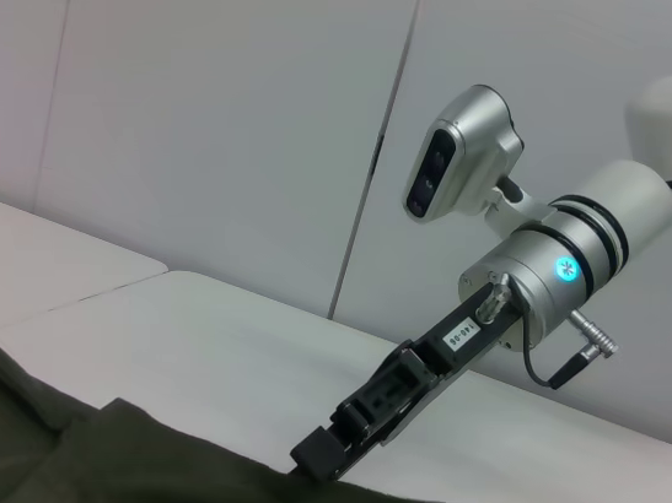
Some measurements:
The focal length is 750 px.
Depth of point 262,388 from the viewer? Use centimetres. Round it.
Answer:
58 cm
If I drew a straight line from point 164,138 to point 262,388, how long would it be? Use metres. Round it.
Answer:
0.36 m
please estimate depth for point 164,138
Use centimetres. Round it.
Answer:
83 cm
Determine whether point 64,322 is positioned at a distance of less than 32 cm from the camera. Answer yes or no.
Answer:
No
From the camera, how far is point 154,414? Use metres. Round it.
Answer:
0.50 m
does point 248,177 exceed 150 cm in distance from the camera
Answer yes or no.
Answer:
No
